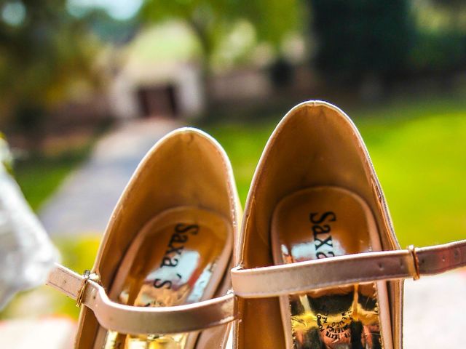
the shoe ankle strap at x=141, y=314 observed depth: 28 centimeters
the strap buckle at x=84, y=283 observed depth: 29 centimeters
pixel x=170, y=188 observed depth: 30 centimeters
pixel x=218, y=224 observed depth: 30 centimeters
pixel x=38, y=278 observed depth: 32 centimeters
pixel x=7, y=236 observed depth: 32 centimeters
